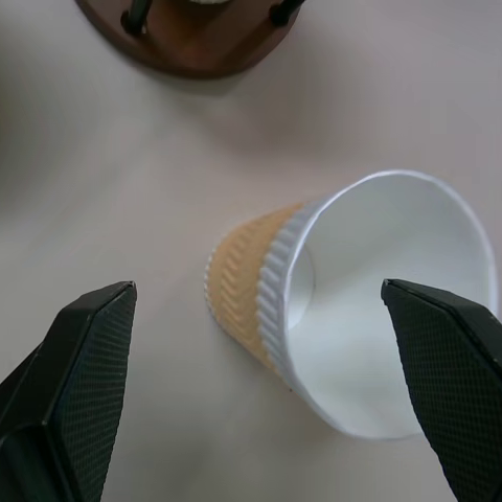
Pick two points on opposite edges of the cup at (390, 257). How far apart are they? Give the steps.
Actual size ≈ 7.5 cm
Edge pixels: (283, 378), (452, 189)
Apparent size = √((452 - 283)² + (378 - 189)²) = 254 px
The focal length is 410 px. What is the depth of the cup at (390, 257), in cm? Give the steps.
Depth = focal length · actual size / apparent size = 410 · 7.5 / 254 = 12.1 cm
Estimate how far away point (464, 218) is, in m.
0.125
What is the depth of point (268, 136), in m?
0.200
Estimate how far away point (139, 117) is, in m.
0.178
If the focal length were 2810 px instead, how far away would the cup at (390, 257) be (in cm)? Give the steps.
Depth = focal length · actual size / apparent size = 2810 · 7.5 / 254 = 83.0 cm
